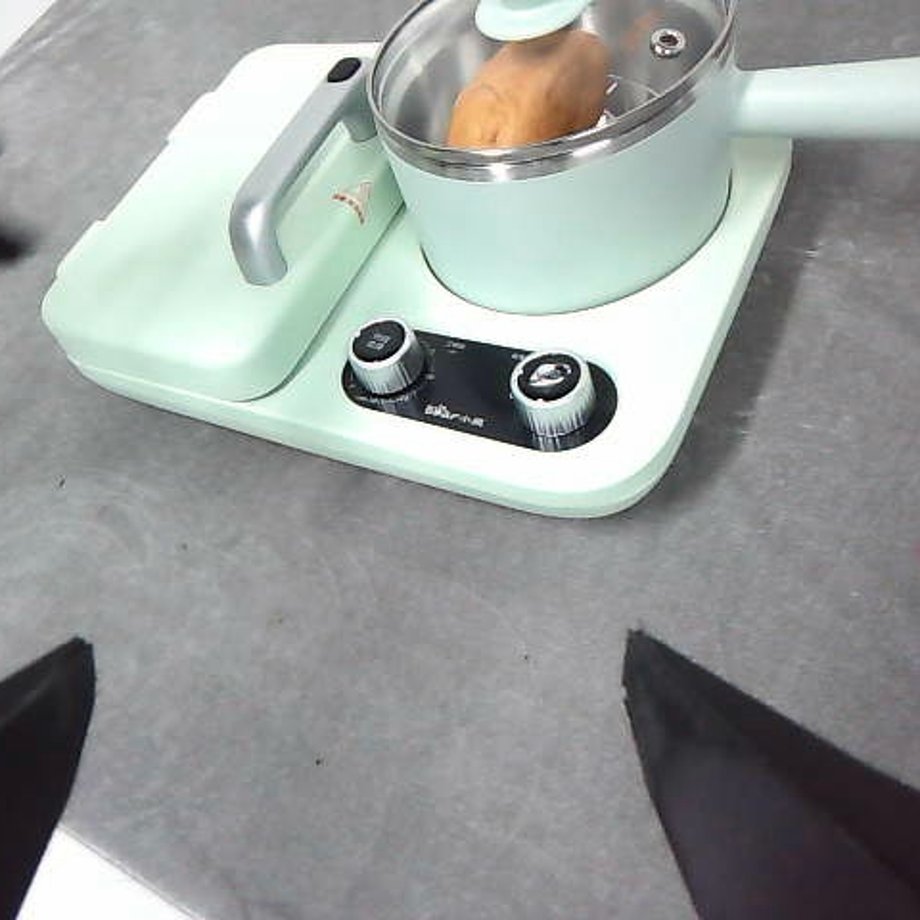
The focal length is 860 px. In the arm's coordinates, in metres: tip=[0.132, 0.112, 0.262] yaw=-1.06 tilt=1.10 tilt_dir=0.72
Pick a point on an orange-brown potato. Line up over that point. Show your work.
Orange-brown potato: at (541, 91)
Where the gripper would land: below the image
Error right in the image ~ 0.044 m
Error up in the image ~ 0.300 m
Image right, in the arm's axes = (cos(yaw), sin(yaw)) = (cos(-1.06), sin(-1.06)) = (0.489, -0.872)
Image up, in the arm's axes = (-sin(yaw), cos(yaw)) = (0.872, 0.489)
Move = error right * image right + error up * image up = 0.044 * (0.489, -0.872) + 0.300 * (0.872, 0.489) = (0.283, 0.108) m
Goal = tip + move = (0.132, 0.112) + (0.283, 0.108) = (0.415, 0.220) m
Distance to move = sqrt(0.283**2 + 0.108**2) = 0.303 m
Lined up already (within 0.02 m)? 0.303 >= 0.02, so no
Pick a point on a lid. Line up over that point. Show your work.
Lid: at (664, 46)
Where the gripper would land: below the image
Error right in the image ~ 0.095 m
Error up in the image ~ 0.302 m
Image right, in the arm's axes = (cos(yaw), sin(yaw)) = (cos(-1.06), sin(-1.06)) = (0.489, -0.872)
Image up, in the arm's axes = (-sin(yaw), cos(yaw)) = (0.872, 0.489)
Move = error right * image right + error up * image up = 0.095 * (0.489, -0.872) + 0.302 * (0.872, 0.489) = (0.310, 0.065) m
Goal = tip + move = (0.132, 0.112) + (0.310, 0.065) = (0.442, 0.177) m
Distance to move = sqrt(0.310**2 + 0.065**2) = 0.317 m
Lined up already (within 0.02 m)? 0.317 >= 0.02, so no
